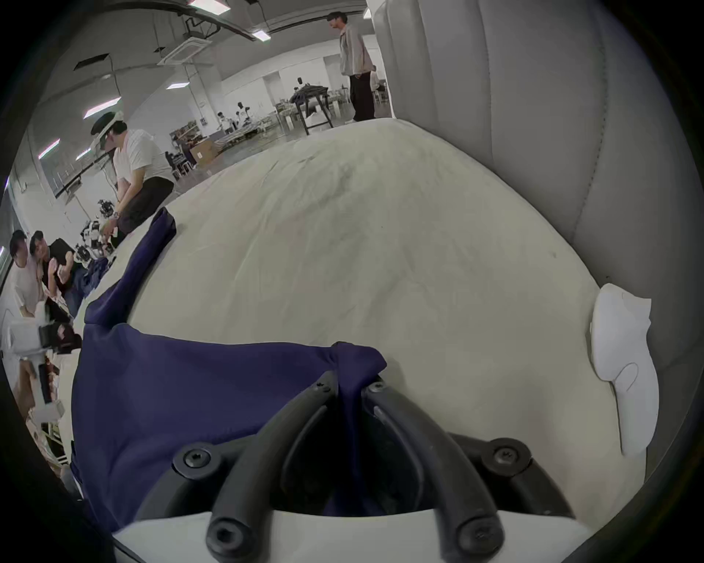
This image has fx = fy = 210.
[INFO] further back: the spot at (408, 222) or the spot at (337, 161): spot at (337, 161)
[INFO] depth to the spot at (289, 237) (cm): 22.7
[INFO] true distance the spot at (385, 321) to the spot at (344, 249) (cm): 8.4
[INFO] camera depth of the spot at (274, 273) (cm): 19.7
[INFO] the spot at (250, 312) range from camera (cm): 17.6
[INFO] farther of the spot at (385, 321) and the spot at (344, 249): spot at (344, 249)
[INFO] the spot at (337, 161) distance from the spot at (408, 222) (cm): 23.5
